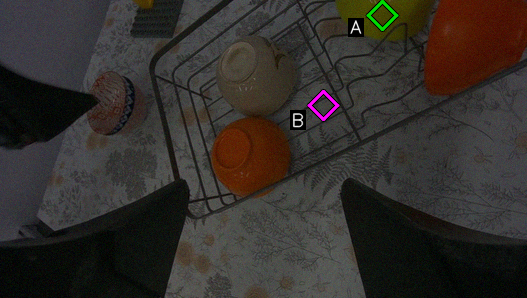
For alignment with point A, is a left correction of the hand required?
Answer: no
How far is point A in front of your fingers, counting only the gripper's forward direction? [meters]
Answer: 0.203 meters
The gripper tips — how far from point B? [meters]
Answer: 0.262 meters
